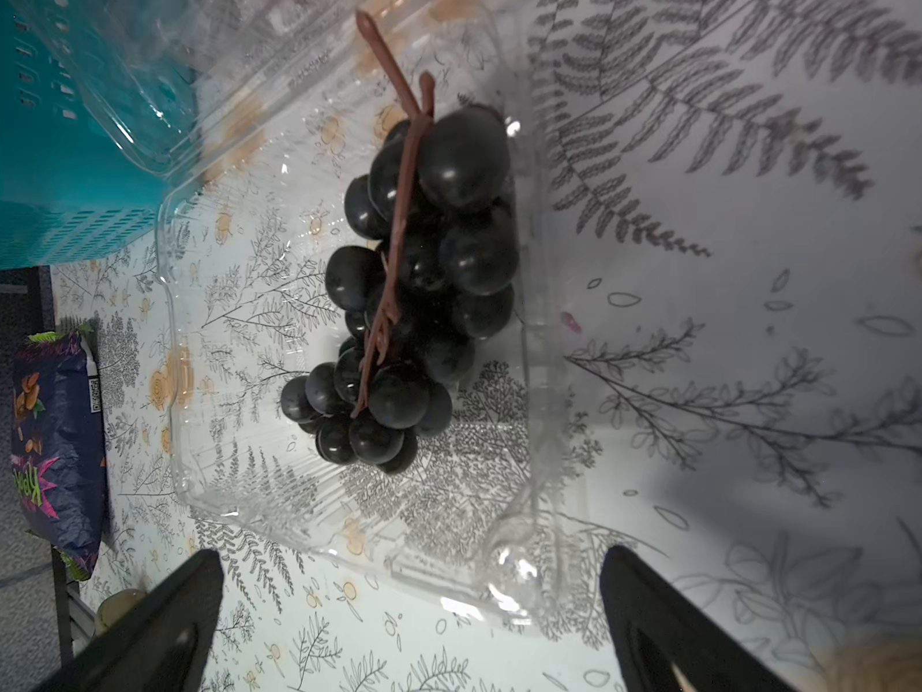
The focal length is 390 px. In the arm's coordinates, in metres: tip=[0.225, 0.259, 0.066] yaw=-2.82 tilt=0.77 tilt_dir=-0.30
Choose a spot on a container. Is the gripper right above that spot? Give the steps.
Container: pixel (449, 527)
Where the gripper would land: (506, 493)
Error right in the picture ≈ -0.023 m
Error up in the picture ≈ -0.019 m
Picture right, in the arm's axes = (cos(yaw), sin(yaw)) = (cos(-2.82), sin(-2.82)) = (-0.949, -0.316)
Picture up, in the arm's axes = (-sin(yaw), cos(yaw)) = (0.316, -0.949)
Move = error right × picture right + error up × picture up = -0.023 × (-0.949, -0.316) + (-0.019) × (0.316, -0.949) = (0.016, 0.025) m
Goal = tip + move = (0.225, 0.259) + (0.016, 0.025) = (0.241, 0.284) m
Distance to move = √(0.016² + 0.025²) = 0.030 m
Lined up (within 0.02 m)? 0.030 ≥ 0.02, so no
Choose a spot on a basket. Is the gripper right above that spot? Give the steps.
Basket: pixel (38, 194)
Where the gripper would land: (506, 493)
Error right in the picture ≈ -0.203 m
Error up in the picture ≈ 0.115 m
Picture right, in the arm's axes = (cos(yaw), sin(yaw)) = (cos(-2.82), sin(-2.82)) = (-0.949, -0.316)
Picture up, in the arm's axes = (-sin(yaw), cos(yaw)) = (0.316, -0.949)
Move = error right × picture right + error up × picture up = -0.203 × (-0.949, -0.316) + 0.115 × (0.316, -0.949) = (0.229, -0.045) m
Goal = tip + move = (0.225, 0.259) + (0.229, -0.045) = (0.454, 0.214) m
Distance to move = √(0.229² + (-0.045)²) = 0.233 m
Lined up (within 0.02 m)? 0.233 ≥ 0.02, so no
